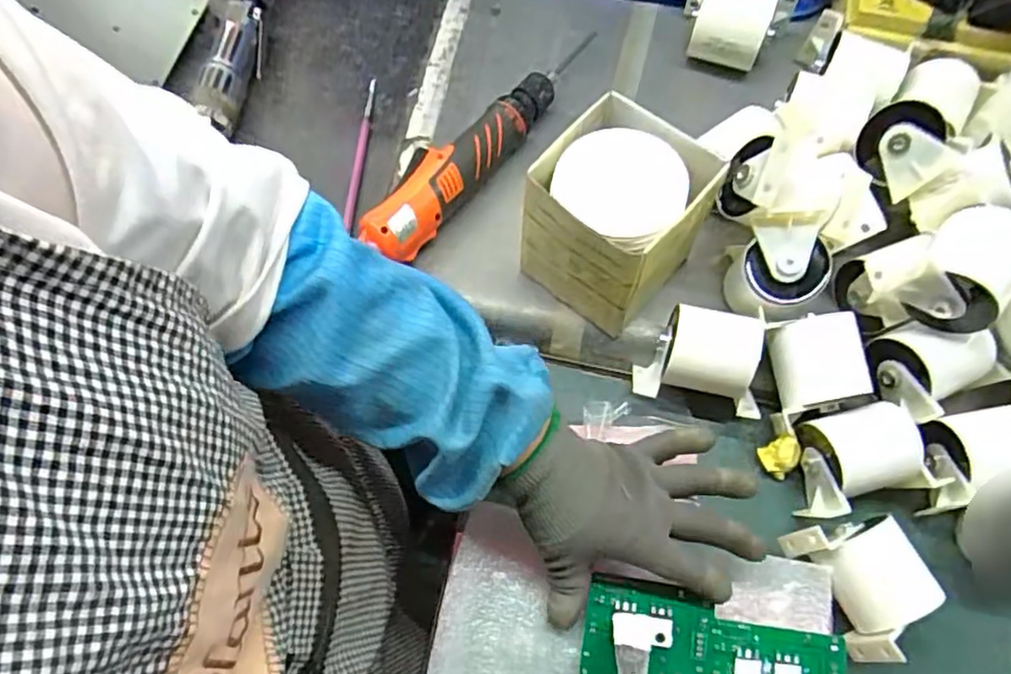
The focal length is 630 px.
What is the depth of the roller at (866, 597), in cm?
44.6
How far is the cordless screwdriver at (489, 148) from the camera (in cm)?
54.8
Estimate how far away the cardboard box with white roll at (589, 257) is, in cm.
48.5
